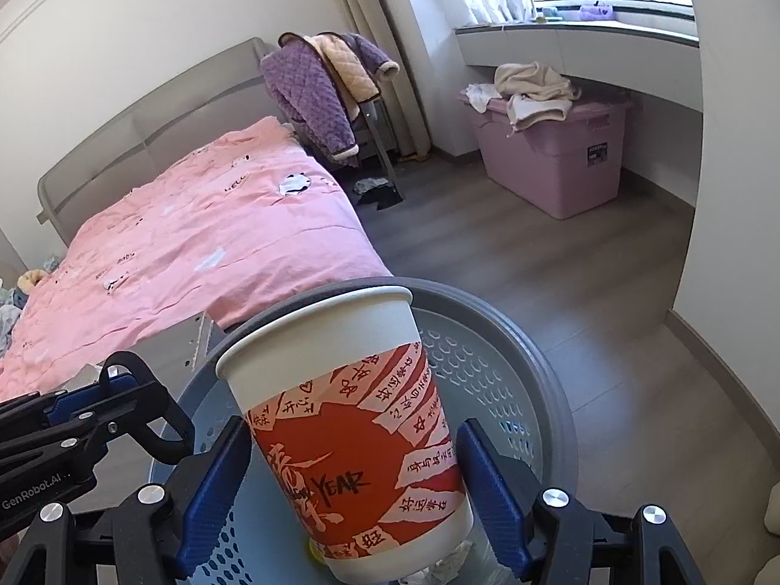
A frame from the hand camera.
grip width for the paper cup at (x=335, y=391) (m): 0.053
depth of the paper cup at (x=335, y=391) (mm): 93
